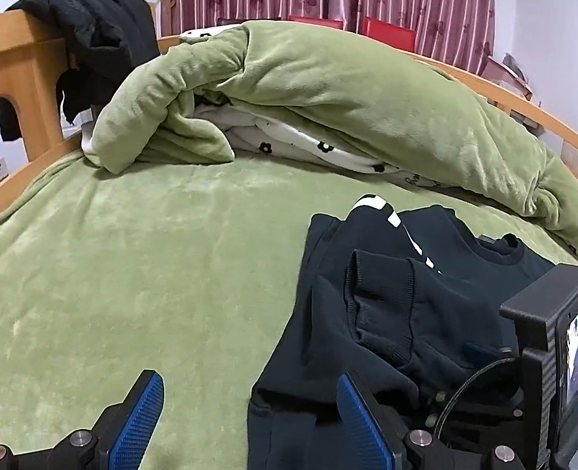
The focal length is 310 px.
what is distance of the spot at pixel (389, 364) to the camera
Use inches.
8 in
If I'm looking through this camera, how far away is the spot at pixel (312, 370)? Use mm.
206 mm
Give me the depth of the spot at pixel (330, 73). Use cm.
45 cm
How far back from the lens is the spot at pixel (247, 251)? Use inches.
14 in
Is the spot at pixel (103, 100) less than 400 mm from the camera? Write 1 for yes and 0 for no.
0
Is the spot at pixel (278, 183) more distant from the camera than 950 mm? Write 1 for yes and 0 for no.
0
